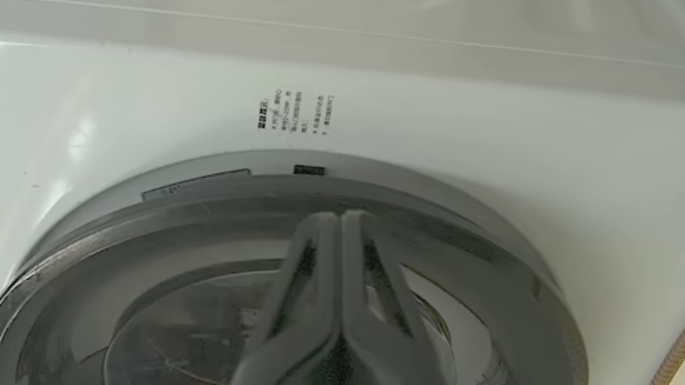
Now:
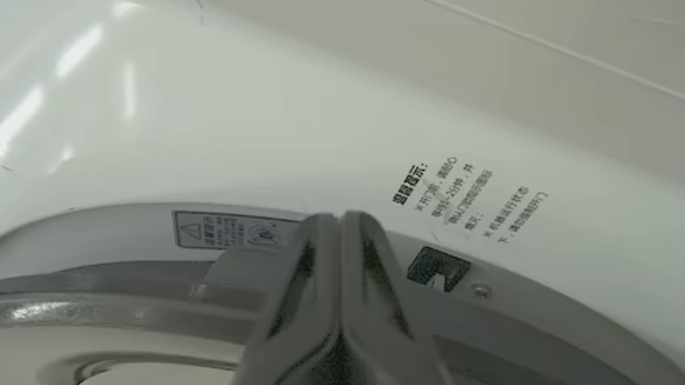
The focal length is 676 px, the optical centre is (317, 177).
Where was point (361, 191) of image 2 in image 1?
[239, 128]
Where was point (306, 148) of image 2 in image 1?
[196, 120]
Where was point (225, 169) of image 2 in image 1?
[158, 144]
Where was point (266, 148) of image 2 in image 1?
[176, 125]
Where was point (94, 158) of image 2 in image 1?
[86, 159]
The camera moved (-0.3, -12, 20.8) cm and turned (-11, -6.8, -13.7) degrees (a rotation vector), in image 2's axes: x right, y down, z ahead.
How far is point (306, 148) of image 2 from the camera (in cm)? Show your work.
In image 1: (196, 120)
Lens distortion: small
With the camera's turn undone = (196, 120) rotated by (11, 6.8, 13.7) degrees = (307, -30)
Shift in y = -30 - 148 = -178 px
Pixels from centre = -30 - 177 = -207 px
Depth = (focal length * move down - pixels from centre * move ahead) / shift = (676 * (-12) - (-207) * 20.8) / (-178) = (-8112 - (-4305.6)) / (-178) = -3806.4 / (-178) = 21.4 cm
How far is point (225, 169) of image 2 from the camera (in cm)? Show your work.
In image 1: (158, 144)
Lens distortion: small
With the camera's turn undone = (158, 144) rotated by (11, 6.8, 13.7) degrees = (264, -14)
Shift in y = -14 - 169 = -183 px
Pixels from centre = -14 - 177 = -191 px
Depth = (focal length * move down - pixels from centre * move ahead) / shift = (676 * (-12) - (-191) * 20.8) / (-183) = (-8112 - (-3972.8)) / (-183) = -4139.2 / (-183) = 22.6 cm
